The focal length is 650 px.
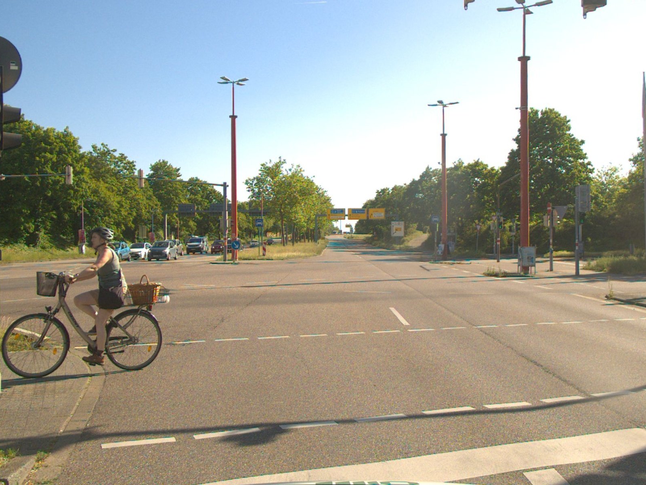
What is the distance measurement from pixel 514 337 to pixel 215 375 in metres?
5.42

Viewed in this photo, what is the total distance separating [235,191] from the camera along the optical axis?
47944 millimetres

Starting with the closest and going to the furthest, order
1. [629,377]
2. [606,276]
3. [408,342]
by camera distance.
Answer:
[629,377] < [408,342] < [606,276]

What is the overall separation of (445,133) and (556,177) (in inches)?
573

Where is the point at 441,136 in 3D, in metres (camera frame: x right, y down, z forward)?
(9.98, -8.56, 54.84)

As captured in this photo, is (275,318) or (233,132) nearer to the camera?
(275,318)

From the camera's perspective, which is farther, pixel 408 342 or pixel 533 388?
pixel 408 342

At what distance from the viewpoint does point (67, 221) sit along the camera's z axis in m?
78.6

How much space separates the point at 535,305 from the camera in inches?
634

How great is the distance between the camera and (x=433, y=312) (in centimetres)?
1434

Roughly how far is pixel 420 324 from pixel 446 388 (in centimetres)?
538

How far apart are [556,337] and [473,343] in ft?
5.71

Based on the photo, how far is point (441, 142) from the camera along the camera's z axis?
5488cm

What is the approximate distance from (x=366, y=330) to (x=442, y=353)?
94.7 inches

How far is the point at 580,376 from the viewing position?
7647mm

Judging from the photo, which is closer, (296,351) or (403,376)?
(403,376)

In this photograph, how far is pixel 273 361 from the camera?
28.9 feet

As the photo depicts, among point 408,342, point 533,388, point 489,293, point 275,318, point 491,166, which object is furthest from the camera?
point 491,166

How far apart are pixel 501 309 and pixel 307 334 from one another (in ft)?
19.1

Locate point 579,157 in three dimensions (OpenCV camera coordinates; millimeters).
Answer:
(25394, -8055, 64128)

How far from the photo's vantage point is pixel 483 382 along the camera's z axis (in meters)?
7.24

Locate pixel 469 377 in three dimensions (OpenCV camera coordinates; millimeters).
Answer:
(1683, 1474, 7465)

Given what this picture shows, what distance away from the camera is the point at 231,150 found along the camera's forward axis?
4788cm
